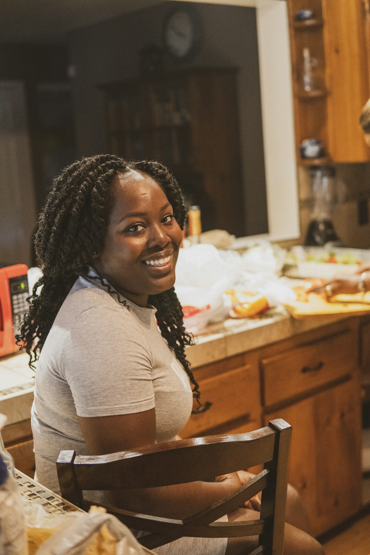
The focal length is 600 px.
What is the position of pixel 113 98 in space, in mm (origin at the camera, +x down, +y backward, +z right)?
(-1491, -5020, -600)

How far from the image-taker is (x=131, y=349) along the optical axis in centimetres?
118

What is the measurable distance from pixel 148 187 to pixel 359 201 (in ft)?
8.48

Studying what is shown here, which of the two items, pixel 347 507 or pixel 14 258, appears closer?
pixel 347 507

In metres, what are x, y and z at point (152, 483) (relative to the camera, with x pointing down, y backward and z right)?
(0.34, -1.01, -0.05)

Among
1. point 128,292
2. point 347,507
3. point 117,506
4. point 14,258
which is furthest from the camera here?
point 14,258

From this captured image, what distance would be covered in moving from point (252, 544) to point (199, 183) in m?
3.96

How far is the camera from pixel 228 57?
16.4 ft

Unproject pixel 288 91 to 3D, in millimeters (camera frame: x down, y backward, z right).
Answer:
(-1038, -3355, 574)

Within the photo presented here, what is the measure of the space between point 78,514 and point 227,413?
1.26m

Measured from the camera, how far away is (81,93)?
17.2ft

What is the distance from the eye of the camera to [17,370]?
1.73 m

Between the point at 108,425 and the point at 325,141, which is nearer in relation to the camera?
the point at 108,425

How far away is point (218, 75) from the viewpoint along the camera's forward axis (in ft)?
15.9

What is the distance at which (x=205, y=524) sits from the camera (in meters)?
1.06

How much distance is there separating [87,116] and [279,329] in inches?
144

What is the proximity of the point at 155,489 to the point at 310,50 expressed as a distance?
2.71 metres

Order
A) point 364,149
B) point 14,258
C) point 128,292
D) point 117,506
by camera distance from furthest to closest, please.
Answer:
point 14,258, point 364,149, point 128,292, point 117,506

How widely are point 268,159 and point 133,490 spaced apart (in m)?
2.67

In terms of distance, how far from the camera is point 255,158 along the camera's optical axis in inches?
207

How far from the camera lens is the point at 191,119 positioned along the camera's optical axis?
476cm

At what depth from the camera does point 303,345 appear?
90.2 inches

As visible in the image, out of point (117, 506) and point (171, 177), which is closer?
point (117, 506)
